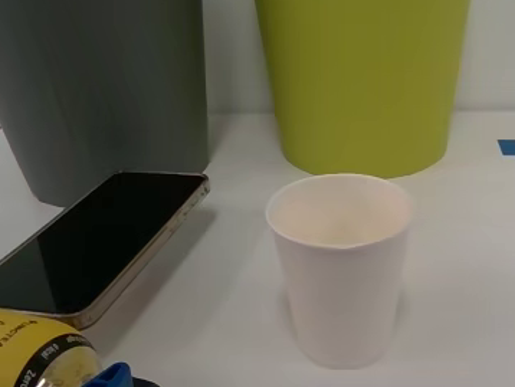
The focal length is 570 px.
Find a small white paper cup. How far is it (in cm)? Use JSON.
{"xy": [343, 266], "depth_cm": 24.9}
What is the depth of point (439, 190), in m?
0.46
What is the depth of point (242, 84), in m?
0.63
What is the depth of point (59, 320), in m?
0.28
